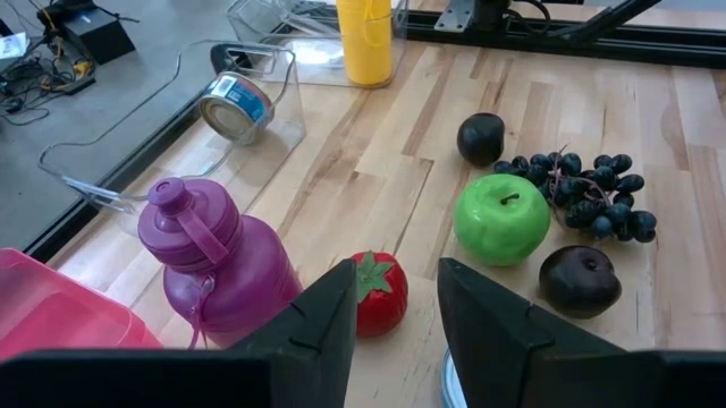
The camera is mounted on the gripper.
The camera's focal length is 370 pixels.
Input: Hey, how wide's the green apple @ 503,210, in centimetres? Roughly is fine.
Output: 8
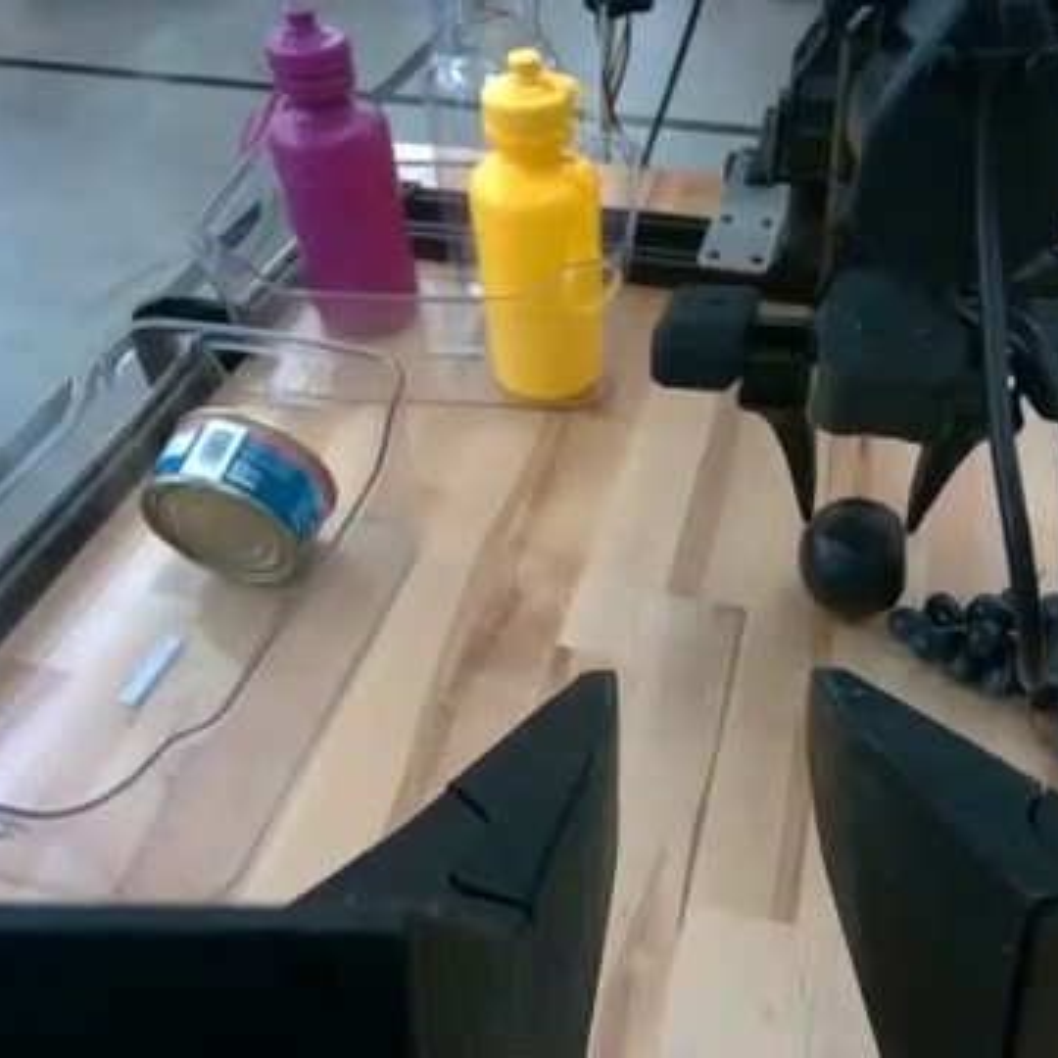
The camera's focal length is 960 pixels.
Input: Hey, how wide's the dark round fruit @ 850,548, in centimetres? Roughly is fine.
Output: 5
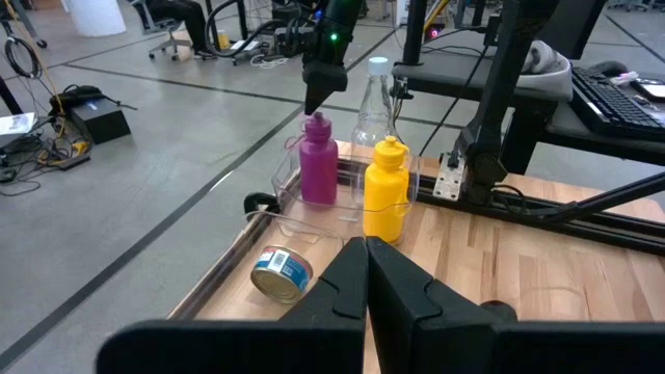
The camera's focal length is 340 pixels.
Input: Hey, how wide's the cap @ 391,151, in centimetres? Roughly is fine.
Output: 5
